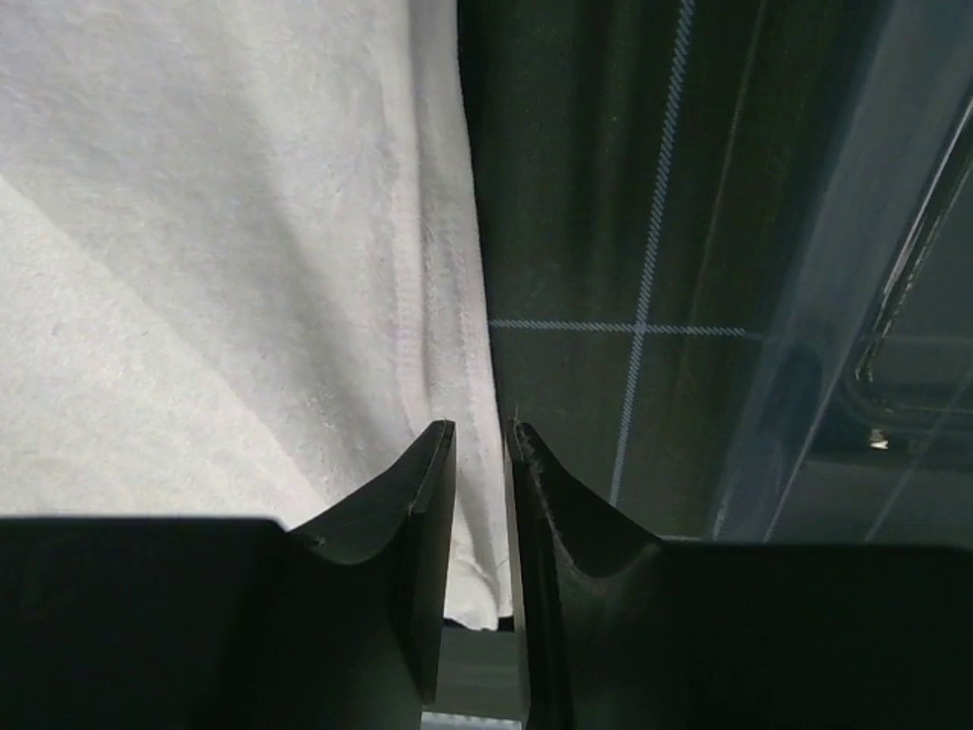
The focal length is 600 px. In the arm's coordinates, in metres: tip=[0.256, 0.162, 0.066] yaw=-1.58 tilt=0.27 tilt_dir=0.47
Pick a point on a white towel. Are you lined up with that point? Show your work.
White towel: at (240, 277)
Going straight down, the gripper lands at: (502, 319)
Offset right in the image ≈ -0.072 m
Offset up in the image ≈ 0.023 m
Image right, in the arm's axes = (cos(yaw), sin(yaw)) = (cos(-1.58), sin(-1.58)) = (-0.009, -1.000)
Image up, in the arm's axes = (-sin(yaw), cos(yaw)) = (1.000, -0.009)
Move = offset right * image right + offset up * image up = -0.072 * (-0.009, -1.000) + 0.023 * (1.000, -0.009) = (0.024, 0.072) m
Target = tip + move = (0.256, 0.162) + (0.024, 0.072) = (0.280, 0.234) m
Length of the move = sqrt(0.024^2 + 0.072^2) = 0.076 m
Lined up (within 0.02 m)? 0.076 >= 0.02, so no
